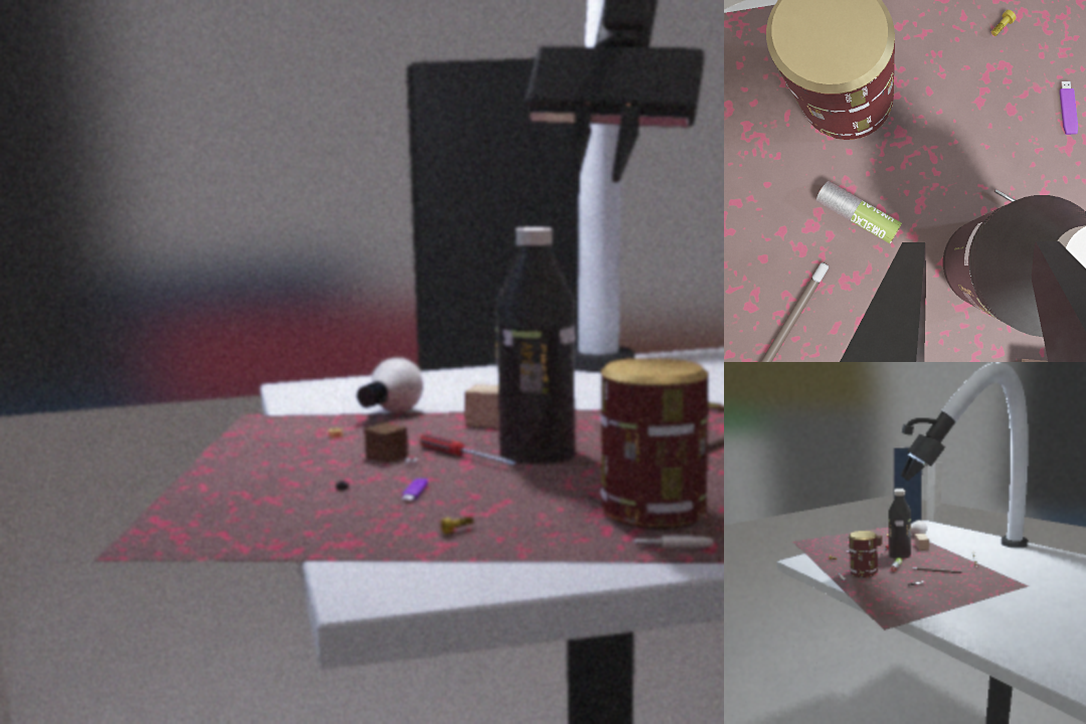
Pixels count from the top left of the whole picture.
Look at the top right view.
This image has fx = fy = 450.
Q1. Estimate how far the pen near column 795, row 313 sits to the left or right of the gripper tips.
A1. To line the gripper up with the pen near column 795, row 313, it needs to move 11.4 cm left.

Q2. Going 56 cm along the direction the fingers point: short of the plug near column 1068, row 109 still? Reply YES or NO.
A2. NO

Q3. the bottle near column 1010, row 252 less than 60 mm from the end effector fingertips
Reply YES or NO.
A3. NO

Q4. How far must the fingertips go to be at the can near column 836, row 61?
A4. Distance from the claw tips to the can near column 836, row 61 is estimated at 18.2 cm.

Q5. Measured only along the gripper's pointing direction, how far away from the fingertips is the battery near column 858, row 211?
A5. Moving straight along its axis, the tool tip reaches the level of the battery near column 858, row 211 after 19.7 cm.

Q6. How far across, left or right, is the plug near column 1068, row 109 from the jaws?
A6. The off-center distance of the plug near column 1068, row 109 from the gripper centerline is 10.0 cm right.

